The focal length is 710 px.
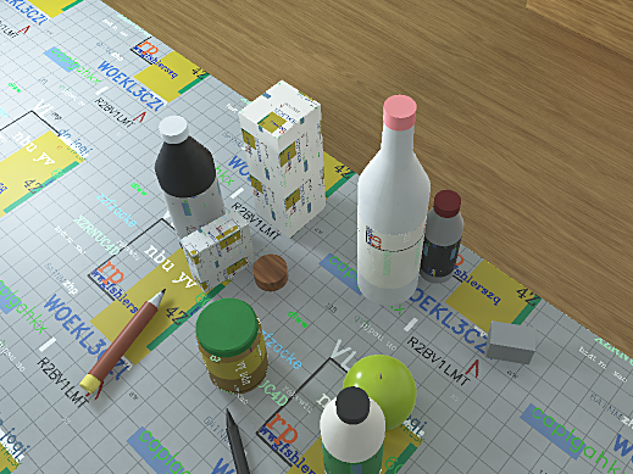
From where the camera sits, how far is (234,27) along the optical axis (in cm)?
221.4

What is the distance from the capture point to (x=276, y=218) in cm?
92.1

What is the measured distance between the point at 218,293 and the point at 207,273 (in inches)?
1.45

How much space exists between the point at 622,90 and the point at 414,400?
1579 mm

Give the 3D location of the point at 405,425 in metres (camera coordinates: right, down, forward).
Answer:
(0.098, 0.207, 0.785)

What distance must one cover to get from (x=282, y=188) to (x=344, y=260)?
132mm

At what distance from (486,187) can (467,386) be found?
42.62 inches

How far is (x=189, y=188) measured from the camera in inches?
31.86

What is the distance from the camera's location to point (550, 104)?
1.97 metres

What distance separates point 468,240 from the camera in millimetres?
1721

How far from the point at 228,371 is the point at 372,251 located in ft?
0.66

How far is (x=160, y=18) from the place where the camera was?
7.384ft

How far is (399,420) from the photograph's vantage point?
74.4 cm

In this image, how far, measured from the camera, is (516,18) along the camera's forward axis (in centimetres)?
219.3

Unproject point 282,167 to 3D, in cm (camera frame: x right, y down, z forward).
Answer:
(-3.9, -8.0, 81.8)

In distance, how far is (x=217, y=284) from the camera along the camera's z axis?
2.943 feet

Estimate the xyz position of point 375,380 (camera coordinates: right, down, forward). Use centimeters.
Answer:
(6.0, 14.8, 73.8)
